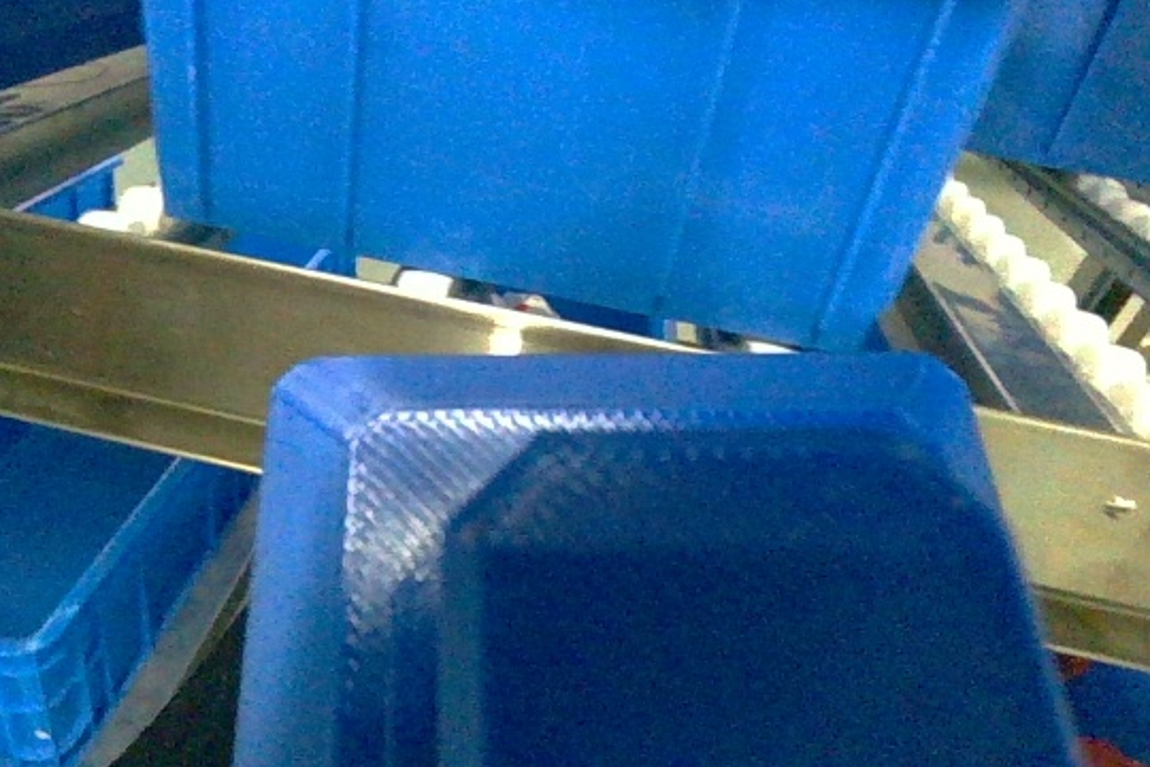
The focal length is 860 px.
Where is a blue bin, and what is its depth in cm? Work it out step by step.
Pixel: (588, 69)
Edges: (145, 1), (967, 133)
Size in pixels = √((967 - 145)² + (133 - 1)²) = 833 px
Real size ≈ 30.7 cm
Depth = focal length × real size / size in pixels = 860 × 30.7 / 833 = 31.7 cm
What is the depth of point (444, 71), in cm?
31.8
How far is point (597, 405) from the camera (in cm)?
7.3
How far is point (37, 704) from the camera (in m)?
0.626
